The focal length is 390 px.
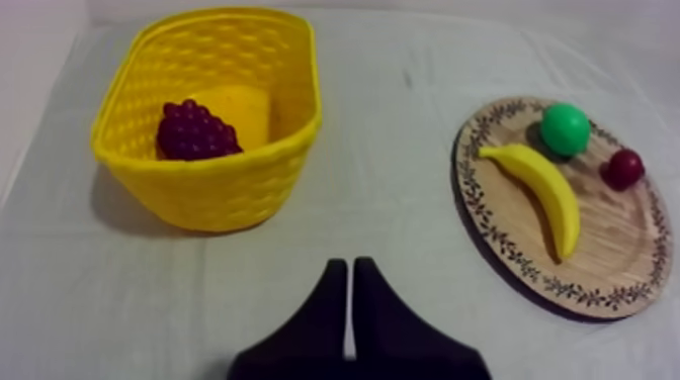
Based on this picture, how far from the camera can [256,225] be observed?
362 mm

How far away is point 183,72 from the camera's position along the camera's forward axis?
42.4cm

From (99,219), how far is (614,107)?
76.1cm

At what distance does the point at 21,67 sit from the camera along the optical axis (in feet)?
1.26

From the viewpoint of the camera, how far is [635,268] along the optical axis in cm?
34.8

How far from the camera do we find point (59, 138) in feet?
1.33

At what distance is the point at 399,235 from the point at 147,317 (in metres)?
0.24

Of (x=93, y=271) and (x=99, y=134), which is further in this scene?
(x=93, y=271)

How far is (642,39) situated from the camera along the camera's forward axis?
66.1 cm

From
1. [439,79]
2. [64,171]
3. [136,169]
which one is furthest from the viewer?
[439,79]

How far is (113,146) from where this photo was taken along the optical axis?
0.30 meters

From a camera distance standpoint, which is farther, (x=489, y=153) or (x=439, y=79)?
(x=439, y=79)

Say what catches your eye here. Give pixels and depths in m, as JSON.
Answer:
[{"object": "yellow basket", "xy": [218, 186], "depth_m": 0.275}]

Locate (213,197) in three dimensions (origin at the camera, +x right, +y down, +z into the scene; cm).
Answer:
(-9.6, 0.3, 28.7)

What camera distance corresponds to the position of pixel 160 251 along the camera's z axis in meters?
0.34

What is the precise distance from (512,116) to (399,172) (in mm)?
192

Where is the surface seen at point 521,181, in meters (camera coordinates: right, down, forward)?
(0.208, -0.013, 0.414)

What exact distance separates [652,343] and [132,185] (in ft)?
1.74
